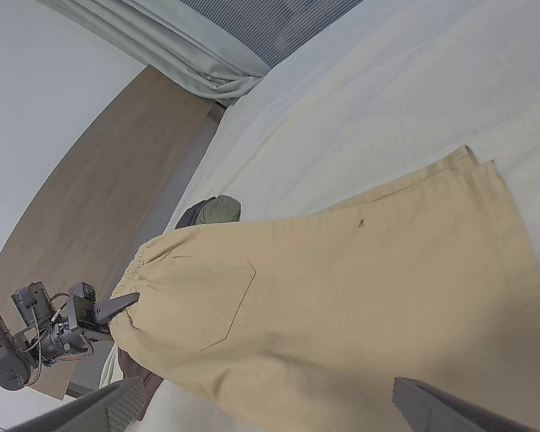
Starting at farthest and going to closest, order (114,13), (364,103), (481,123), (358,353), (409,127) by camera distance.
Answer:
(114,13)
(364,103)
(409,127)
(481,123)
(358,353)

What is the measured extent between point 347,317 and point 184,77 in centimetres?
133.0

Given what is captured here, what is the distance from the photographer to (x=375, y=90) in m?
0.407

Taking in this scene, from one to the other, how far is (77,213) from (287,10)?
1.189 meters

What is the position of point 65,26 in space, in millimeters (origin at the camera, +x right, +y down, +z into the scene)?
(-1014, -984, 1016)

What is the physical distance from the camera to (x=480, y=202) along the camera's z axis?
18.8 cm

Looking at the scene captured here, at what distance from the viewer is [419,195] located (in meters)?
0.235

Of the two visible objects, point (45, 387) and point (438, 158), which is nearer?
point (438, 158)

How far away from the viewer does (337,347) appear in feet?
0.656

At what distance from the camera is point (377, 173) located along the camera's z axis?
0.304 metres

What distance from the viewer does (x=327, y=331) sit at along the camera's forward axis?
0.212m

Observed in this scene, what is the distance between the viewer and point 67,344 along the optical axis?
280 mm

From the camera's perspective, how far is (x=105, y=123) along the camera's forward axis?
101.3cm

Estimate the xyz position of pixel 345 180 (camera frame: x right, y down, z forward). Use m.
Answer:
(0.097, -0.047, 0.345)

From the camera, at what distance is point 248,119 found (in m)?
0.925

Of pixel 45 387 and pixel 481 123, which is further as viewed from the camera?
pixel 45 387

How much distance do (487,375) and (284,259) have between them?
218 mm

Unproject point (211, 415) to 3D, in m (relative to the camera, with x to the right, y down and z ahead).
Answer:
(-0.074, 0.249, 0.283)

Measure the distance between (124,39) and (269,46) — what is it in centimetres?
69.0

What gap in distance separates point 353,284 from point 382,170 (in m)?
0.143

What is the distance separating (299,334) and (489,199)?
19.6 centimetres

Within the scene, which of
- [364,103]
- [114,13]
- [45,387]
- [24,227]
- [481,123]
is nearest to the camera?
[481,123]

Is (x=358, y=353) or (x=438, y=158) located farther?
(x=438, y=158)
